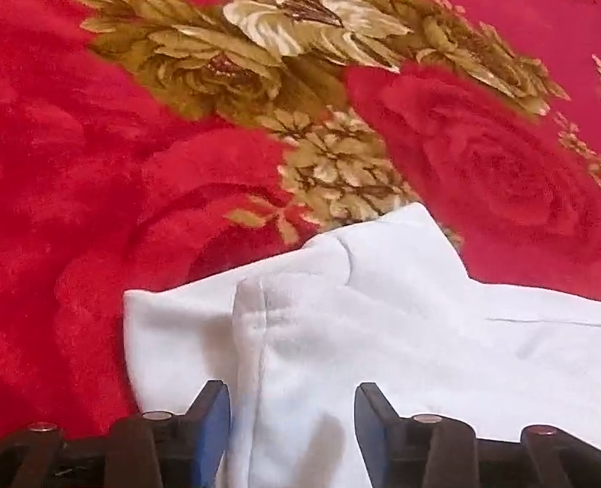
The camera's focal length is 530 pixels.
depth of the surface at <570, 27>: 0.772 meters
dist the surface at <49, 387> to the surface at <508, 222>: 0.297 meters
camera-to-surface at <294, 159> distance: 0.295 meters
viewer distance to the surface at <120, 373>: 0.187 meters
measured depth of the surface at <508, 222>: 0.342 meters
